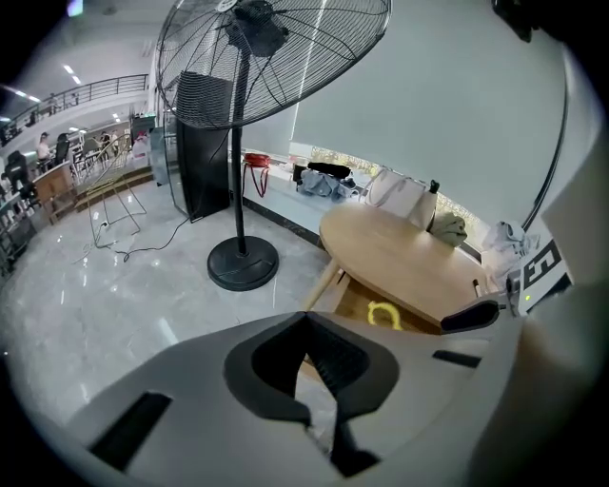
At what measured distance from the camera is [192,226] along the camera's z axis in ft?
3.091

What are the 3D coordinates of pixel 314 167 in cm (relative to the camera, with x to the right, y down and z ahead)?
(5.9, -44.9, 79.8)

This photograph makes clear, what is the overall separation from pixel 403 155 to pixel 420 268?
0.702 m

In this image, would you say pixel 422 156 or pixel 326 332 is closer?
pixel 326 332

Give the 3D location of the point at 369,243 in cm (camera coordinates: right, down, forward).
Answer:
(17.5, 0.0, 36.7)

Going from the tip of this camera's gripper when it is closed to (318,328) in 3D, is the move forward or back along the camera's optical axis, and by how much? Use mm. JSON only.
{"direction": "back", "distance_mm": 21}

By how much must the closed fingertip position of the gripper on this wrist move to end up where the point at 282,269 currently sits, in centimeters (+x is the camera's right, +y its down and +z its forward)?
(-13.9, 10.2, 71.0)

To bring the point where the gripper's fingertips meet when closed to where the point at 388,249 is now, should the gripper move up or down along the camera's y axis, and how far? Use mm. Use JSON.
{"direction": "up", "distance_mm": 35}

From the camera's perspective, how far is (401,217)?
60.8cm

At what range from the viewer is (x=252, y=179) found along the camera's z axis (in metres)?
1.069

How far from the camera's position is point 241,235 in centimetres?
68.8

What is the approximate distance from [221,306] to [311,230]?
0.723 m

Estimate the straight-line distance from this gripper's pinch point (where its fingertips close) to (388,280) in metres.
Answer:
0.234

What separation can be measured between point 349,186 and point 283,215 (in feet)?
1.756

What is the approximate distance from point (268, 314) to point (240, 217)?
0.461 metres

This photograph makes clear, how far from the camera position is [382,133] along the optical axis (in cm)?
64.7

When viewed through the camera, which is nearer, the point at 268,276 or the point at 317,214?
the point at 268,276

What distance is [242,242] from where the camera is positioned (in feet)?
2.350

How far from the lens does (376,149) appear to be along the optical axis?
0.709 meters

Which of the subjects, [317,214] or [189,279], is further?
[317,214]

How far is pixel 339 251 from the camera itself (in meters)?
0.315

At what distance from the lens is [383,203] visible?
0.656 meters

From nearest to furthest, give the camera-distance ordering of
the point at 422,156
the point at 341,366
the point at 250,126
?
the point at 341,366
the point at 422,156
the point at 250,126

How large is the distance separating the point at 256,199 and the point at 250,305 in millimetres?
878

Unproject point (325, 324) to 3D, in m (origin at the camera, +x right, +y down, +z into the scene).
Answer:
(0.014, 0.054, 0.086)

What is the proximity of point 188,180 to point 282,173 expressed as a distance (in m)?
0.687

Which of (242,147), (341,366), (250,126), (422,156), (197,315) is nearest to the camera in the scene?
(341,366)
